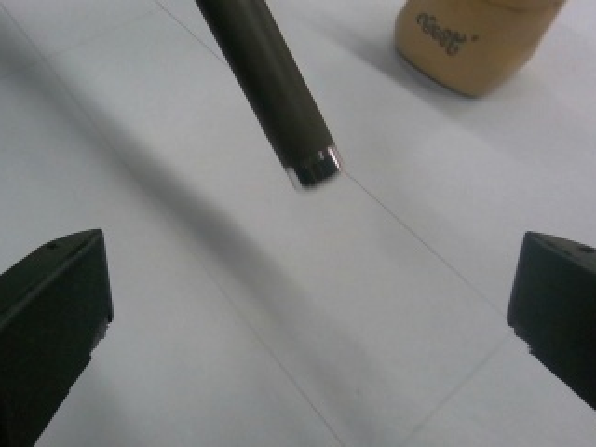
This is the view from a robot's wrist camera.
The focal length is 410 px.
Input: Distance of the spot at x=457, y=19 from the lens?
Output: Approximately 22.3 cm
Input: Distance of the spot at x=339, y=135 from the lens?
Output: Approximately 23.9 cm
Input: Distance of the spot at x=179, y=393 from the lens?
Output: Approximately 16.4 cm
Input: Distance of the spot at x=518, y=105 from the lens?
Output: Approximately 25.7 cm
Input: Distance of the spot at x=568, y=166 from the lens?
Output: Approximately 23.5 cm
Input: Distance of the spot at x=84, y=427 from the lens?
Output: Approximately 15.6 cm
